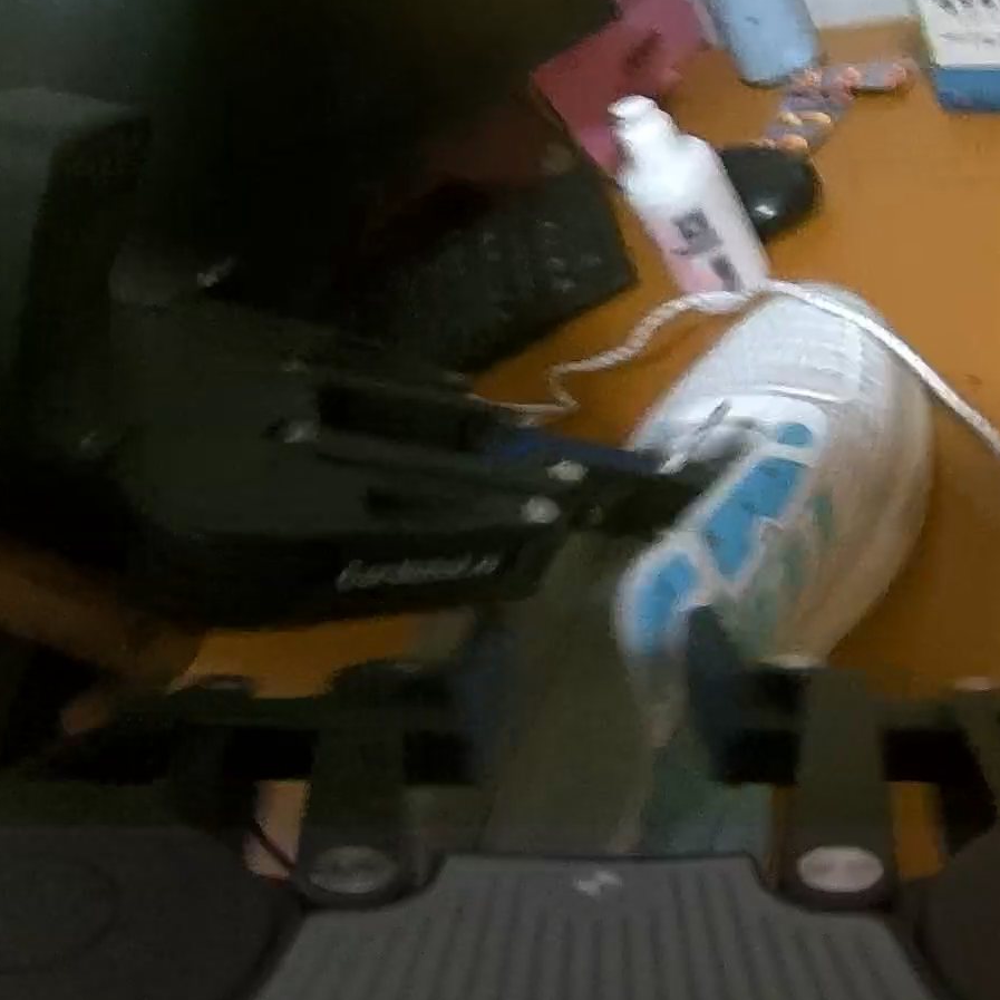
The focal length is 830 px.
Would lifting the small white bottle at pixel x=682, y=195 straight up in the picture leave it on the left side of the image?
A. yes B. no
-> B
Suppose the image is mirrored across its vertical midline. Is the small white bottle at pixel x=682, y=195 then right or left of centre?
A. left B. right
-> A
